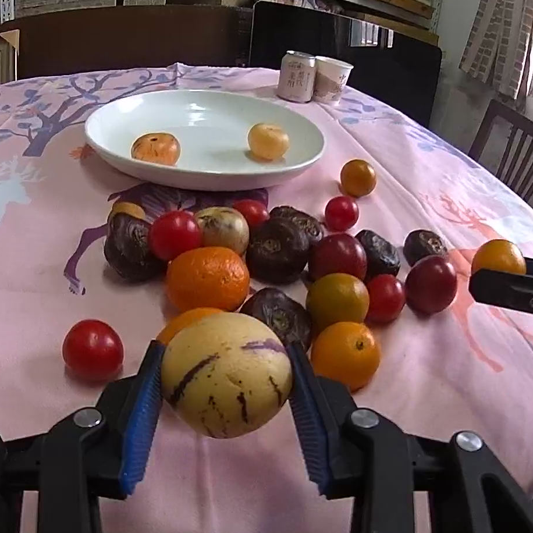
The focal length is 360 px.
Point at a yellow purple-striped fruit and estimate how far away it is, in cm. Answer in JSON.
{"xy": [224, 366], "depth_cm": 9.5}
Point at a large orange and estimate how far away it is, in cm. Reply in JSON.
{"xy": [205, 277], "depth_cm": 18.1}
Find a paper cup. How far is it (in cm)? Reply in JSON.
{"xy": [331, 72], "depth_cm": 56.0}
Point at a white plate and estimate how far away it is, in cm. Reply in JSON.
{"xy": [208, 122], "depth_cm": 43.2}
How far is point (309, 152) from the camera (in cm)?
35.3
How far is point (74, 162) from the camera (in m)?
0.336
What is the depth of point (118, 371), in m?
0.164
